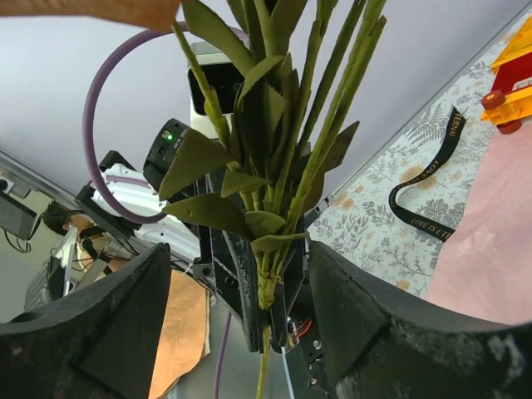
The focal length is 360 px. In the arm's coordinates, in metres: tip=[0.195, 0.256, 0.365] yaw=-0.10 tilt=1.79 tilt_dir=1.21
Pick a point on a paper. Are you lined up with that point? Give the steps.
Paper: pixel (513, 270)
Where the gripper would land, going straight down: (268, 267)
Error right in the image: about 0.062 m
Error up in the image: about 0.191 m
Image right, in the arm's axes = (cos(yaw), sin(yaw)) = (cos(-0.10), sin(-0.10)) = (0.995, -0.100)
Image up, in the arm's axes = (-sin(yaw), cos(yaw)) = (0.100, 0.995)
Move = error right * image right + error up * image up = 0.062 * (0.995, -0.100) + 0.191 * (0.100, 0.995) = (0.081, 0.184) m
Goal = tip + move = (0.195, 0.256) + (0.081, 0.184) = (0.276, 0.440) m
Length of the move = sqrt(0.081^2 + 0.184^2) = 0.201 m
Lined up (within 0.02 m)? 0.201 >= 0.02, so no
